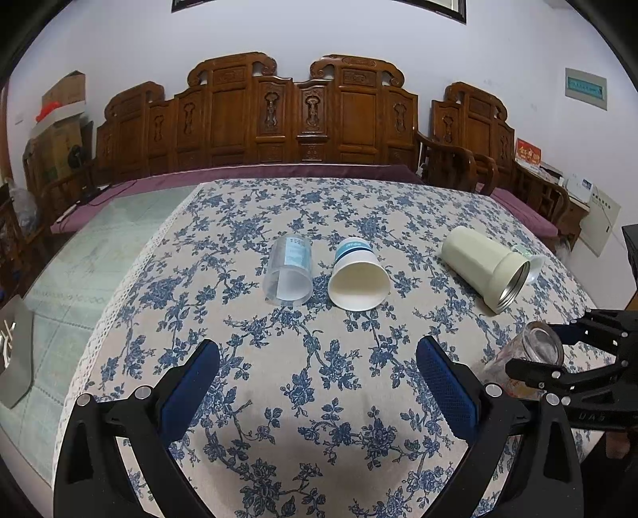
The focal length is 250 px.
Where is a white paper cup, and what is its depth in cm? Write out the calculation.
Location: (359, 283)
Opposite edges: (333, 269), (390, 282)
Apparent size = √((390 - 333)² + (282 - 269)²) = 58 px
Real size ≈ 6.7 cm
Depth = focal length × real size / apparent size = 250 × 6.7 / 58 = 28.9 cm
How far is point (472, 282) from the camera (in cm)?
30.6
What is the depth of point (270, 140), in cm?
115.4
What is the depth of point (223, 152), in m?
1.161
